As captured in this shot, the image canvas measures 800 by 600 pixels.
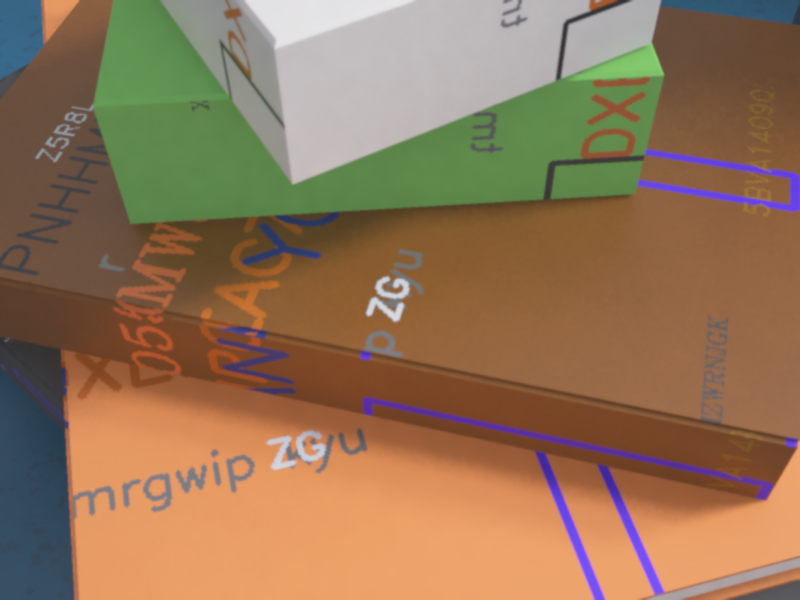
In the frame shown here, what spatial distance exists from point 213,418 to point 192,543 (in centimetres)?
2.6

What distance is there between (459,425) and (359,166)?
0.053 m

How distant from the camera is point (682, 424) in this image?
0.169 meters

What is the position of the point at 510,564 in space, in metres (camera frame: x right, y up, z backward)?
(0.020, -0.047, -0.173)

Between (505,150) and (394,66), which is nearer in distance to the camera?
(394,66)

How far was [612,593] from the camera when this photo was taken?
17.0 cm

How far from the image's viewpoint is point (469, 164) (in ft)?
0.629

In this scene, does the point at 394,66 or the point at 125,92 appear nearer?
the point at 394,66

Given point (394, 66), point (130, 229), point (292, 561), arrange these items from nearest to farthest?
point (394, 66) < point (292, 561) < point (130, 229)

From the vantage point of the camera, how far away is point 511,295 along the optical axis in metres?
0.186

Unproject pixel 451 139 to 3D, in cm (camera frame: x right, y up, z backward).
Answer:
(1.0, 3.1, -18.6)

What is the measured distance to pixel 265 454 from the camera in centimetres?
18.8

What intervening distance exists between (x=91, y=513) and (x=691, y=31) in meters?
0.174

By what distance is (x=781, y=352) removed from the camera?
0.580 feet

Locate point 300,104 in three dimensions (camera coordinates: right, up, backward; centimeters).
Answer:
(-1.5, 3.0, -14.8)

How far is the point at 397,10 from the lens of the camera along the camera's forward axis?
0.145 meters

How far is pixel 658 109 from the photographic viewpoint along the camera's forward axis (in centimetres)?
21.9

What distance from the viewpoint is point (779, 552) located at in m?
0.174

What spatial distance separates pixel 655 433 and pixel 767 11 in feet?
0.718

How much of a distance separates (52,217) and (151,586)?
7.8 cm

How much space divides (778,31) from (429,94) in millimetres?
119

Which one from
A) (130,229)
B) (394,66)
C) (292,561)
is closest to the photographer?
(394,66)

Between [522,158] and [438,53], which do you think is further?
[522,158]
